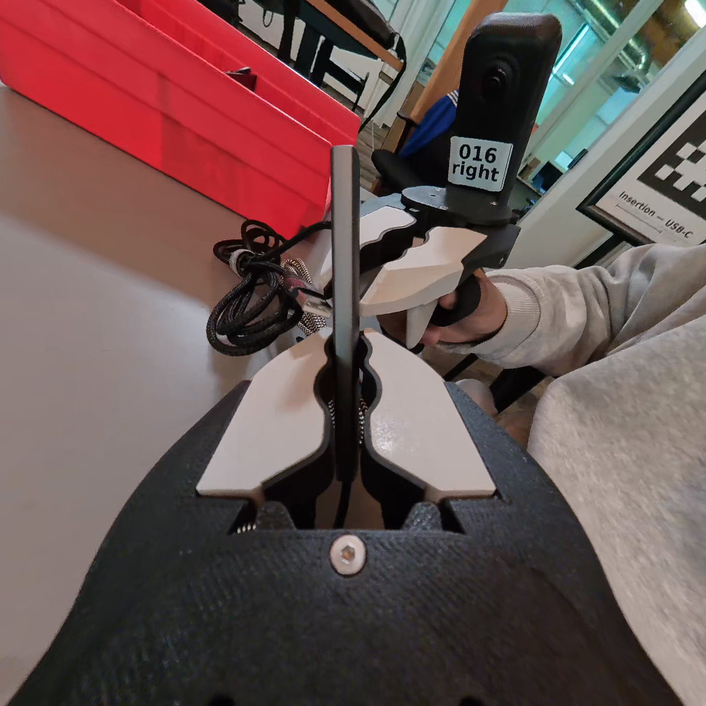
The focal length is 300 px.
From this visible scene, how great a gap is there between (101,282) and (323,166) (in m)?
0.19

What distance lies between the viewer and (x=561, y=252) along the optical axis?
2.59m

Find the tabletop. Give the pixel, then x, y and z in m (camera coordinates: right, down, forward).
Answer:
(95, 305), at (-0.150, -0.028, 0.173)

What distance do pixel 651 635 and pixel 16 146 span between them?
51.3cm

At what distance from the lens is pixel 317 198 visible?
0.895 ft

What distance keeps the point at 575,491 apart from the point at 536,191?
5.85 metres

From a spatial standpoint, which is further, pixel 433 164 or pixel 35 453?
pixel 433 164

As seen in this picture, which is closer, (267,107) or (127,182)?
(267,107)

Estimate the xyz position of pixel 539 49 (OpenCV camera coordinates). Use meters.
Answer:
(0.088, -0.143, 0.140)

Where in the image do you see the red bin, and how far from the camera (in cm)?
(172,95), 23.3 cm

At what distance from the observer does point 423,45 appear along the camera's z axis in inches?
170.93

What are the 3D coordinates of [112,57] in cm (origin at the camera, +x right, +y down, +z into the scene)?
(-18.0, -22.1, 22.1)

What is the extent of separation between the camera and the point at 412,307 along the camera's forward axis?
0.15 metres

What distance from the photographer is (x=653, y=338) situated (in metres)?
0.25

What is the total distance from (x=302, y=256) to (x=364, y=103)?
579.6cm

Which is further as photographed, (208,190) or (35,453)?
(208,190)

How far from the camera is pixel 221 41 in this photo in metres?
0.35

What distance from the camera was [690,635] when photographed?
159 mm

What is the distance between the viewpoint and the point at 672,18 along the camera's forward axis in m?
2.87
